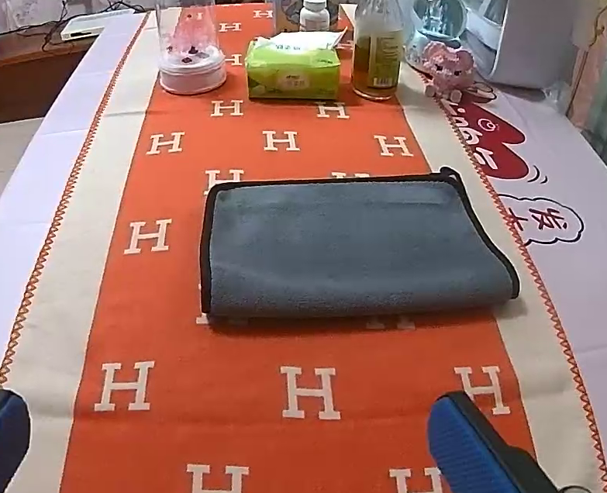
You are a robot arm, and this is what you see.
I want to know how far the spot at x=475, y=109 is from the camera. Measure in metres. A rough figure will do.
0.72
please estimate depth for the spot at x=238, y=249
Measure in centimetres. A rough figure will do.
45
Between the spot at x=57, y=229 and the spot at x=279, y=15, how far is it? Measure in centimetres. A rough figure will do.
59
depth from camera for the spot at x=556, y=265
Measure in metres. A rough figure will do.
0.49
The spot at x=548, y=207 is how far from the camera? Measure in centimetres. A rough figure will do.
56
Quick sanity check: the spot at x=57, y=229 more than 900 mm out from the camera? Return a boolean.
false
